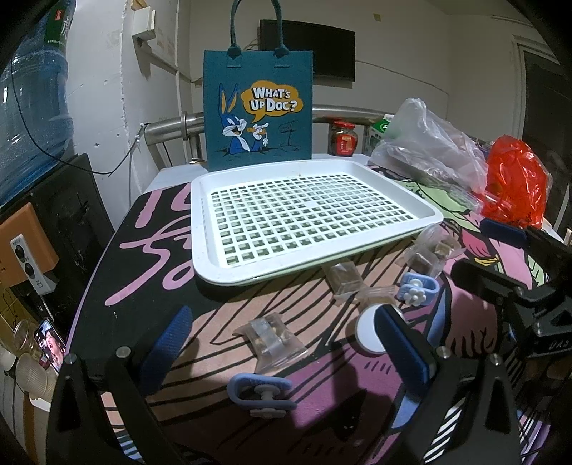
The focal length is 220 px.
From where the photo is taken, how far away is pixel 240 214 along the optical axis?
0.280 metres

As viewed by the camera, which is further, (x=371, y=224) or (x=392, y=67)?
(x=392, y=67)

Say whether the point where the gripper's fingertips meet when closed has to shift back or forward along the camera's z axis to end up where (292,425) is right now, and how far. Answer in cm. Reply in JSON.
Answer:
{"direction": "back", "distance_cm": 3.0}

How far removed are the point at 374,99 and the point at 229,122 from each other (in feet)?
5.696

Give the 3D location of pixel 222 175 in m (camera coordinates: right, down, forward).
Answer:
(-0.103, -0.113, 0.350)

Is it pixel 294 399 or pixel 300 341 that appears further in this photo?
pixel 300 341

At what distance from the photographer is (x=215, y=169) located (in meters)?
0.478

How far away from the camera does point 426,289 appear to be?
0.162 m

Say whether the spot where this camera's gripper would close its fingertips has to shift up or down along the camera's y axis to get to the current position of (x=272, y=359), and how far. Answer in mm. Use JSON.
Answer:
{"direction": "down", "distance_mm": 43}

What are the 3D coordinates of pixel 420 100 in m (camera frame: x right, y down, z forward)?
(0.312, -0.321, 0.348)

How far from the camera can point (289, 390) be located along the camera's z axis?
0.122 metres

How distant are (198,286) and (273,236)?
9.6 cm

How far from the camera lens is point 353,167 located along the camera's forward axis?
407mm

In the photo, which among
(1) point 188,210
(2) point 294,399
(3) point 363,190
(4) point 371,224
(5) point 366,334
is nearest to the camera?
(2) point 294,399

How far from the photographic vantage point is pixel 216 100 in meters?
0.393

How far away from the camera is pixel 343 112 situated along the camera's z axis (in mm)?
570

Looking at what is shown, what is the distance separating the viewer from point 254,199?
317 mm

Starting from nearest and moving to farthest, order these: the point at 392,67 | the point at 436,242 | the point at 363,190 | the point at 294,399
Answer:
1. the point at 294,399
2. the point at 436,242
3. the point at 363,190
4. the point at 392,67

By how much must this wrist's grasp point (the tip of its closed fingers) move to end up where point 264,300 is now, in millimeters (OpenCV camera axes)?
(-16, 16, 55)

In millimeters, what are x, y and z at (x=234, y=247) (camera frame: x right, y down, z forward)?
(-51, 6, 225)

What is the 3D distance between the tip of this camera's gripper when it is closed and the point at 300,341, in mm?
39

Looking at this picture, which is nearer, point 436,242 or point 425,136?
point 436,242

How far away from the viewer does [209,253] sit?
0.198 m

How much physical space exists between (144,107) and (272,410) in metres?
0.663

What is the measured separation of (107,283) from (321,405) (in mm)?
243

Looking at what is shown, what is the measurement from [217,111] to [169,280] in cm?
39.1

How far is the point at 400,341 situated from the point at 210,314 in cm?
14.8
